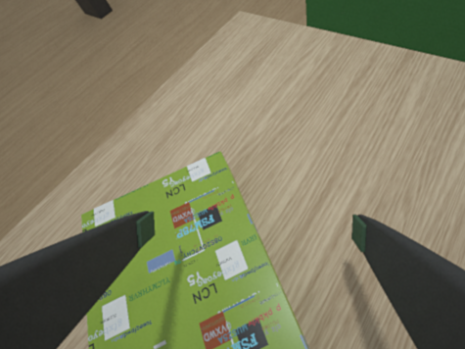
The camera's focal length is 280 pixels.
Please say whether the book @ x=196, y=300 lies to the right of the robot's hand.
no
Please say whether the surface at x=360, y=70 lies to the right of the robot's hand.
yes
Please say whether the surface at x=218, y=181 lies to the right of the robot's hand.
no
Please say whether the surface at x=213, y=246 lies to the right of the robot's hand.
no
